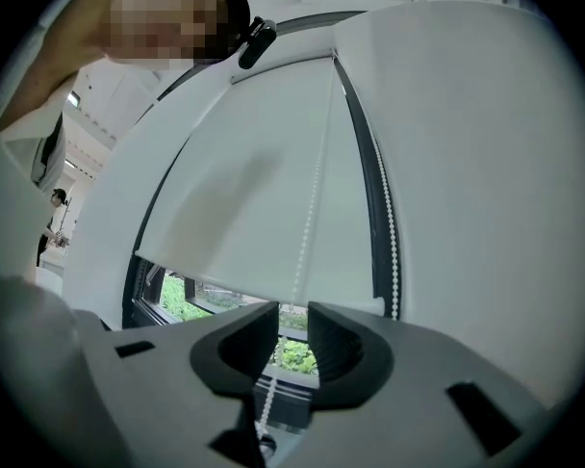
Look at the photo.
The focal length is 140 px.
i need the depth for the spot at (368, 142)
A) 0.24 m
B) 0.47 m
A
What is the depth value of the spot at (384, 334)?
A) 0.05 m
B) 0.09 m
A
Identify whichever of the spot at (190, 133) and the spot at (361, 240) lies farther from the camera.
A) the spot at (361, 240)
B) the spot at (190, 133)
B
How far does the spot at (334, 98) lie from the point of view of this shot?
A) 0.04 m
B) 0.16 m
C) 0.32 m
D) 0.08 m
C
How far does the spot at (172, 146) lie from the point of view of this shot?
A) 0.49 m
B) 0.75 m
A
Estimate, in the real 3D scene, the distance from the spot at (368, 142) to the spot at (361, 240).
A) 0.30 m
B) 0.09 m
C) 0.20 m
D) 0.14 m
C
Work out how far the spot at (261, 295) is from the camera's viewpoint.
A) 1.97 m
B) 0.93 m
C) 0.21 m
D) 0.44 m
C
